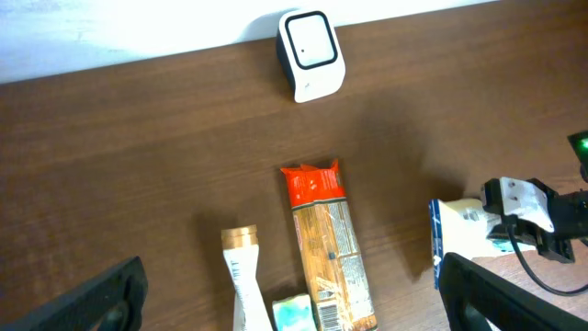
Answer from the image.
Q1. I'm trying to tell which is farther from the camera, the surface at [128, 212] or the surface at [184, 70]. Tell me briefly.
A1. The surface at [184, 70] is further.

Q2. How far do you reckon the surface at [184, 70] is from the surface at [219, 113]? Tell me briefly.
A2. I get 9.9 cm.

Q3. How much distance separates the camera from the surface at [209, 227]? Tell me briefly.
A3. 43.9 cm or so.

